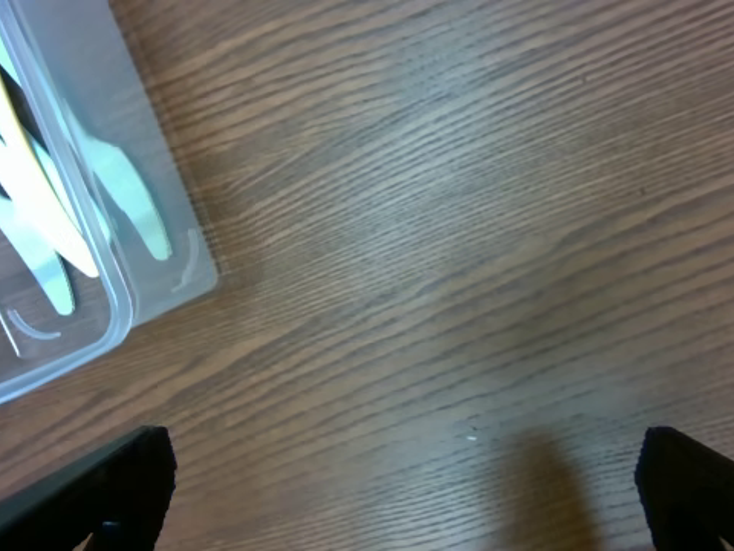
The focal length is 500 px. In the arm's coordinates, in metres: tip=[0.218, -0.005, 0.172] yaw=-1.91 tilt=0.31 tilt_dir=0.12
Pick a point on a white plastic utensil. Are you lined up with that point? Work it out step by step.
White plastic utensil: at (9, 158)
Where the gripper would land: (447, 287)
Error right in the image ≈ -0.263 m
Error up in the image ≈ 0.074 m
Image right, in the arm's axes = (cos(yaw), sin(yaw)) = (cos(-1.91), sin(-1.91)) = (-0.333, -0.943)
Image up, in the arm's axes = (-sin(yaw), cos(yaw)) = (0.943, -0.333)
Move = error right × image right + error up × image up = -0.263 × (-0.333, -0.943) + 0.074 × (0.943, -0.333) = (0.157, 0.223) m
Goal = tip + move = (0.218, -0.005) + (0.157, 0.223) = (0.375, 0.218) m
Distance to move = √(0.157² + 0.223²) = 0.273 m
Lined up (within 0.02 m)? 0.273 ≥ 0.02, so no
